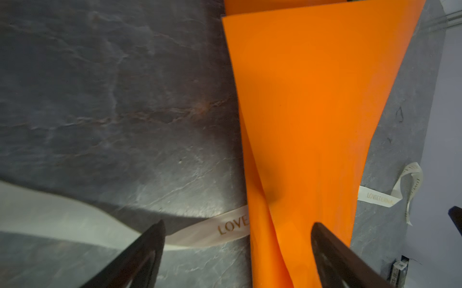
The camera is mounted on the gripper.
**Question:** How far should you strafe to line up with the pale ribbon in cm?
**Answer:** 0.8 left

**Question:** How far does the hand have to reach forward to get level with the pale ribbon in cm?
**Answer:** 5.0

